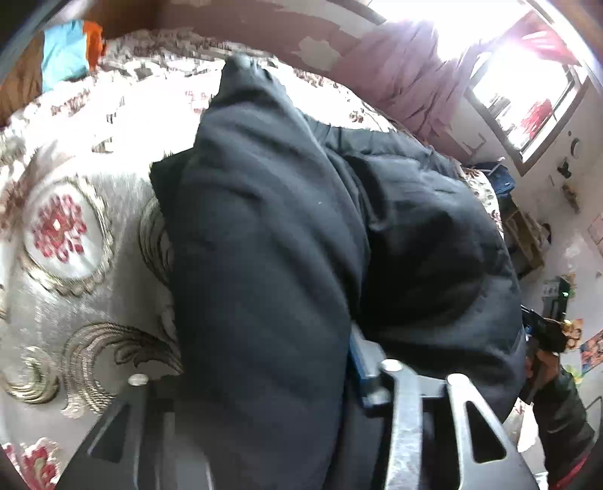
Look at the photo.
Let me know whether the pink curtain @ (400,75) is farther from the camera than 140 cm. (Y/N)
N.
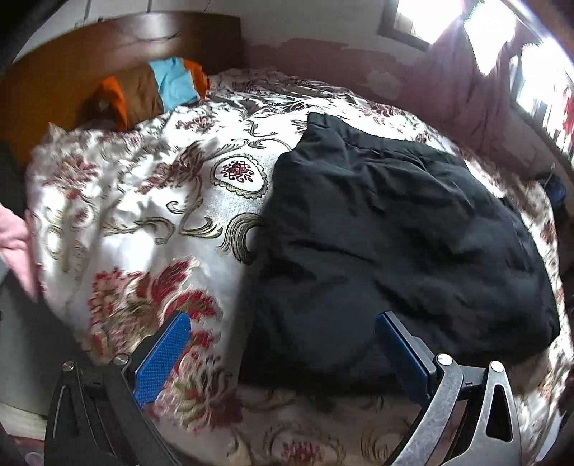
Let me know whether the flowered bedspread @ (143,222) is farther from the camera than 9 cm. (Y/N)
Y.
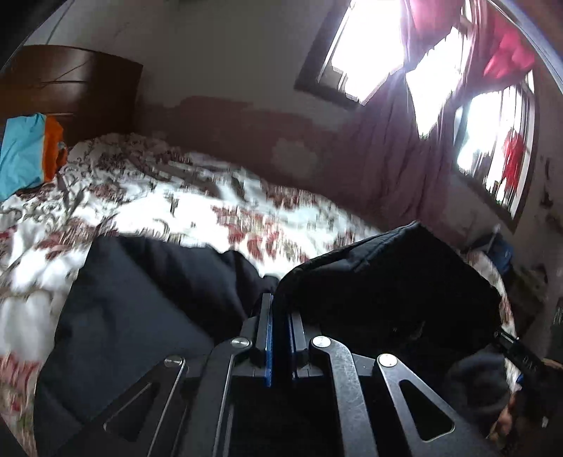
Let me know whether the purple curtain @ (402,148) is farther from the camera than 130 cm. (Y/N)
N.
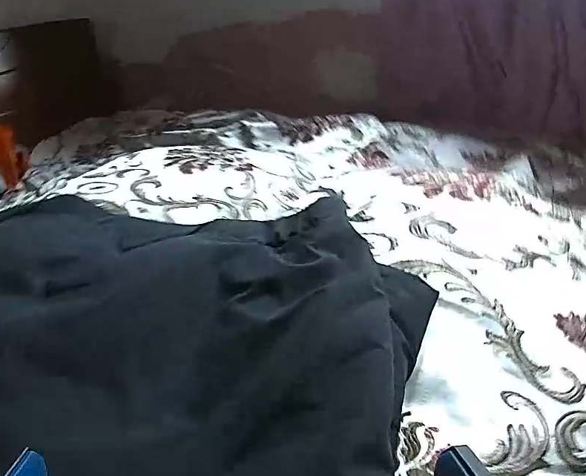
Let me know whether the point at (53,58) is farther from the camera than 200 cm. (Y/N)
N.
